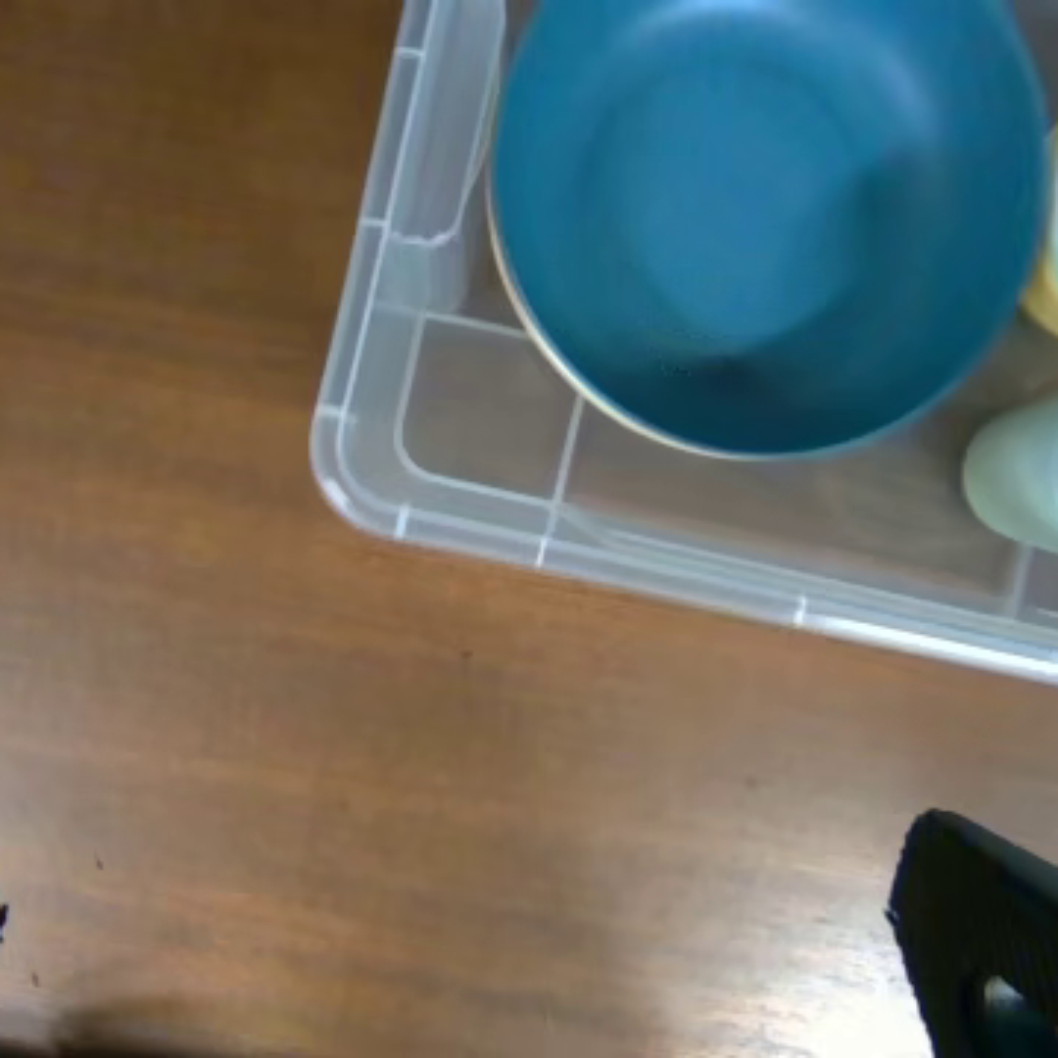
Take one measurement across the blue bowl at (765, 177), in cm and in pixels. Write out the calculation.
Physical size ≈ 20.1 cm
Edges: (495, 229), (1038, 229)
Size in the image = 1038 - 495 = 543 px
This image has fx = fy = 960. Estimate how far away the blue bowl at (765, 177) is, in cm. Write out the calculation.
Depth = focal length × physical size / size in the image = 960 × 20.1 / 543 = 35.5 cm
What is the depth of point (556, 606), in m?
0.42
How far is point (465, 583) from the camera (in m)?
0.42
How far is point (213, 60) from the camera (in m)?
0.41
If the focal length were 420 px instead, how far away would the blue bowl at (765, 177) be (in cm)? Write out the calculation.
Depth = focal length × physical size / size in the image = 420 × 20.1 / 543 = 15.5 cm
